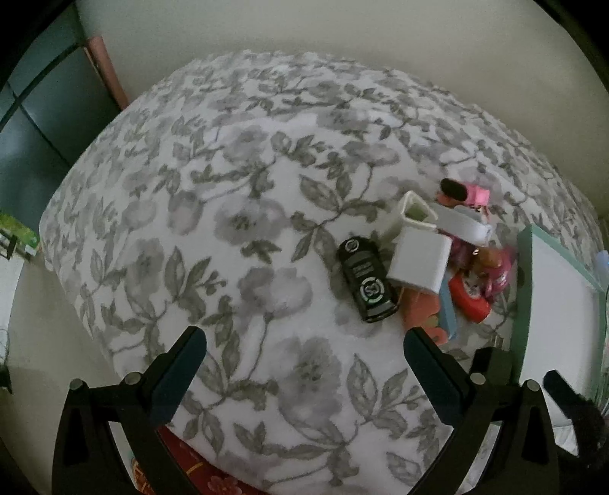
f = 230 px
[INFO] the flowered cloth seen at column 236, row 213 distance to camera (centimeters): 23
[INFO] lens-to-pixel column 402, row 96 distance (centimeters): 31
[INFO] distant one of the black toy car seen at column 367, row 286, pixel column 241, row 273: pixel column 241, row 273
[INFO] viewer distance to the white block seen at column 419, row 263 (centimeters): 15
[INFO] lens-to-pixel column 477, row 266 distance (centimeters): 16
